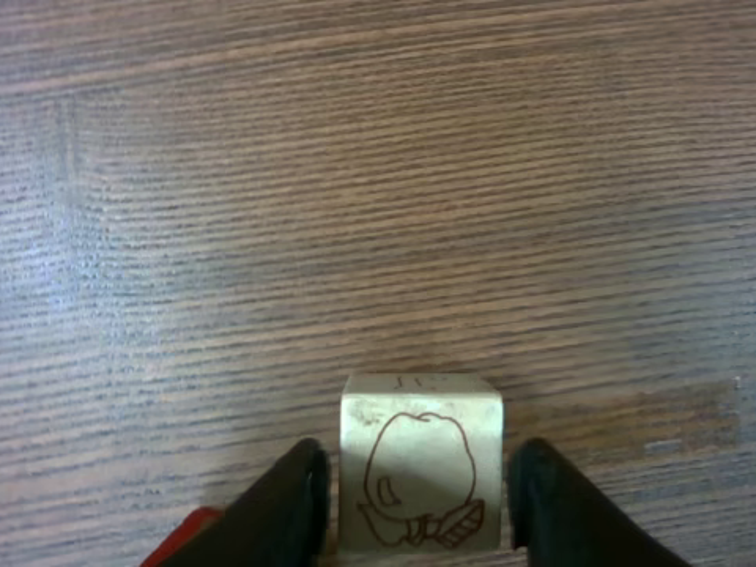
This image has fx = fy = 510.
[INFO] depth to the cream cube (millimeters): 93
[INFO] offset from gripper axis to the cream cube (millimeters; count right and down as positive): (+0, -8)
